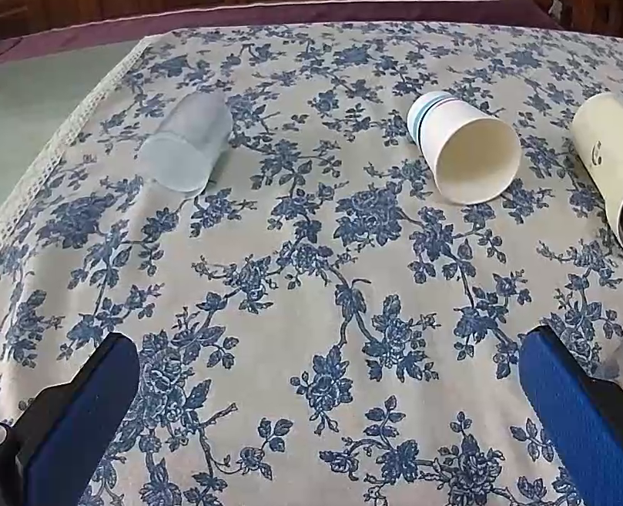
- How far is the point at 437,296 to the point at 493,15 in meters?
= 1.044
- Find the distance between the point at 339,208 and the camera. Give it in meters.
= 0.346
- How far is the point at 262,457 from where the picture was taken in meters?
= 0.213
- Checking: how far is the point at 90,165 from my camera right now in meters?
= 0.407
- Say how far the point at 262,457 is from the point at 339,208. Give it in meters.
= 0.192
